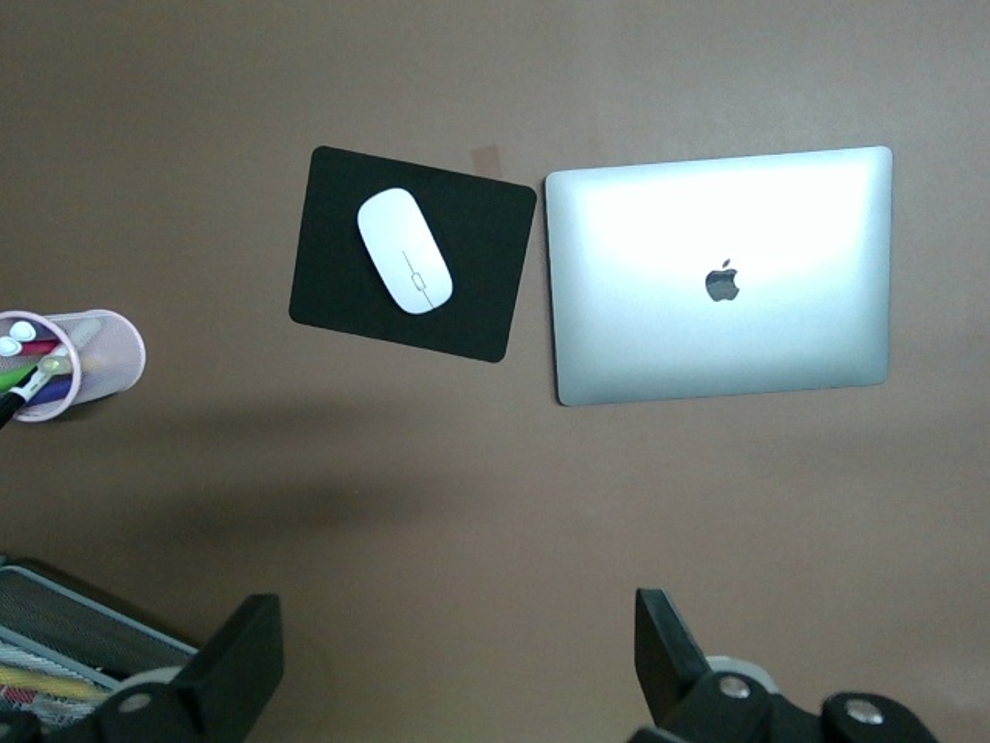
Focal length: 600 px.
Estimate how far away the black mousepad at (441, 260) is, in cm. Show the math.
Physical size ≈ 20.3 cm
Opposite edges: (301, 232), (520, 276)
Apparent size = √((520 - 301)² + (276 - 232)²) = 223 px
Distance = focal length × physical size / apparent size = 600 × 20.3 / 223 = 54.6 cm
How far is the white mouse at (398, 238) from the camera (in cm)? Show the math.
Physical size ≈ 11.1 cm
Opposite edges: (376, 194), (433, 309)
Apparent size = √((433 - 376)² + (309 - 194)²) = 128 px
Distance = focal length × physical size / apparent size = 600 × 11.1 / 128 = 52.0 cm
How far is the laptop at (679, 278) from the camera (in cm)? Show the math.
Physical size ≈ 30.1 cm
Opposite edges: (551, 288), (888, 264)
Apparent size = √((888 - 551)² + (288 - 264)²) = 338 px
Distance = focal length × physical size / apparent size = 600 × 30.1 / 338 = 53.4 cm
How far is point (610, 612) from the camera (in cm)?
59.6
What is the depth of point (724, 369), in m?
0.548
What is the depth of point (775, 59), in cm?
51.1
